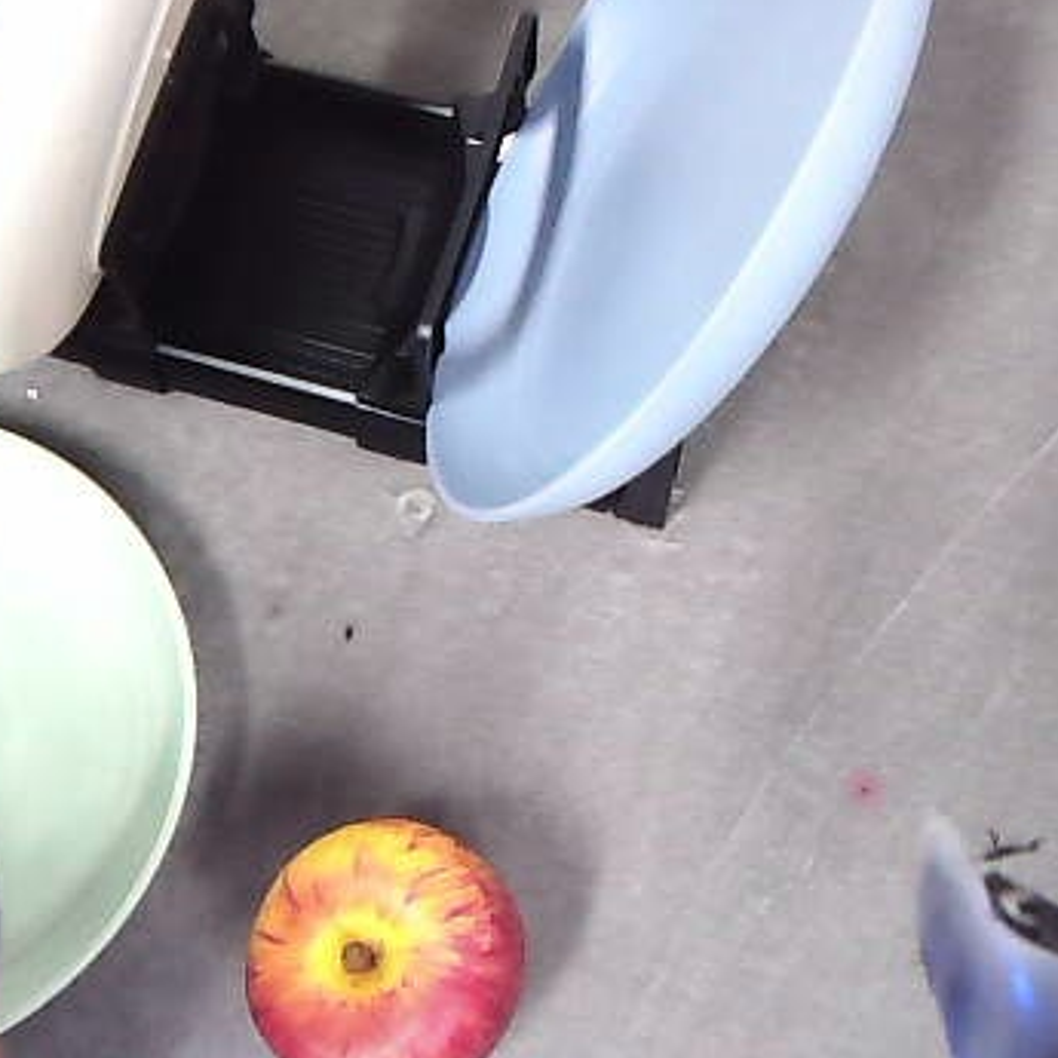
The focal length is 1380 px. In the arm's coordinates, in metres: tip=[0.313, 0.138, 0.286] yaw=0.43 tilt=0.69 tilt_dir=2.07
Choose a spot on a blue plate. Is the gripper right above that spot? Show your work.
Blue plate: at (691, 176)
Going straight down, the gripper lands at: (503, 991)
Gap right in the picture ≈ 0.048 m
Gap up in the picture ≈ 0.209 m
Picture right, in the arm's axes = (cos(yaw), sin(yaw)) = (cos(0.43), sin(0.43)) = (0.909, 0.417)
Picture up, in the arm's axes = (-sin(yaw), cos(yaw)) = (-0.417, 0.909)
Move = gap right × picture right + gap up × picture up = 0.048 × (0.909, 0.417) + 0.209 × (-0.417, 0.909) = (-0.044, 0.210) m
Goal = tip + move = (0.313, 0.138) + (-0.044, 0.210) = (0.269, 0.348) m
Distance to move = √((-0.044)² + 0.210²) = 0.215 m
Lined up (within 0.02 m)? 0.215 ≥ 0.02, so no
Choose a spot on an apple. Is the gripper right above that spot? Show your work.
Apple: at (387, 958)
Going straight down, the gripper lands at: (503, 991)
Gap right in the picture ≈ -0.028 m
Gap up in the picture ≈ 0.007 m
Picture right, in the arm's axes = (cos(yaw), sin(yaw)) = (cos(0.43), sin(0.43)) = (0.909, 0.417)
Picture up, in the arm's axes = (-sin(yaw), cos(yaw)) = (-0.417, 0.909)
Move = gap right × picture right + gap up × picture up = -0.028 × (0.909, 0.417) + 0.007 × (-0.417, 0.909) = (-0.028, -0.005) m
Goal = tip + move = (0.313, 0.138) + (-0.028, -0.005) = (0.285, 0.133) m
Distance to move = √((-0.028)² + (-0.005)²) = 0.028 m
Lined up (within 0.02 m)? 0.028 ≥ 0.02, so no
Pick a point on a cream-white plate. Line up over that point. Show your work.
Cream-white plate: at (62, 115)
Going straight down, the gripper lands at: (503, 991)
Gap right in the picture ≈ -0.091 m
Gap up in the picture ≈ 0.169 m
Picture right, in the arm's axes = (cos(yaw), sin(yaw)) = (cos(0.43), sin(0.43)) = (0.909, 0.417)
Picture up, in the arm's axes = (-sin(yaw), cos(yaw)) = (-0.417, 0.909)
Move = gap right × picture right + gap up × picture up = -0.091 × (0.909, 0.417) + 0.169 × (-0.417, 0.909) = (-0.153, 0.116) m
Goal = tip + move = (0.313, 0.138) + (-0.153, 0.116) = (0.160, 0.254) m
Distance to move = √((-0.153)² + 0.116²) = 0.192 m
Already lined up (within 0.02 m)? 0.192 ≥ 0.02, so no
